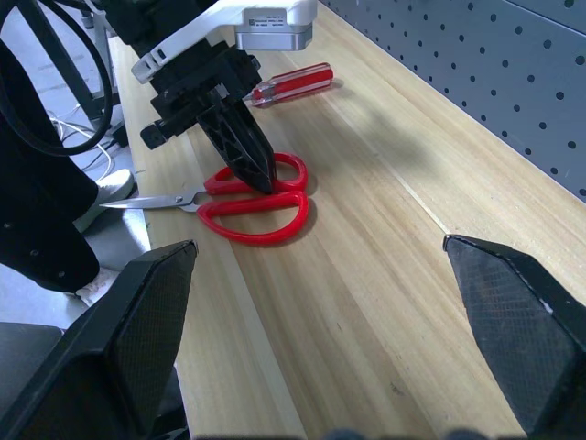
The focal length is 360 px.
Q: Could you figure out which of the spot at (x=132, y=332) and the spot at (x=461, y=127) is farther away?
A: Comparing the spot at (x=461, y=127) and the spot at (x=132, y=332), the more distant object is the spot at (x=461, y=127).
Q: What's the distance to the spot at (x=490, y=49) from the camera position?
A: Relative to the camera, the spot at (x=490, y=49) sits at a depth of 27.6 centimetres.
Q: The spot at (x=228, y=132) is how far from the camera?
A: The spot at (x=228, y=132) appears at a camera distance of 24.6 centimetres.
Q: What's the 3D distance the spot at (x=387, y=332) to the spot at (x=461, y=127)?
A: The estimated distance from the spot at (x=461, y=127) to the spot at (x=387, y=332) is 20.3 centimetres.
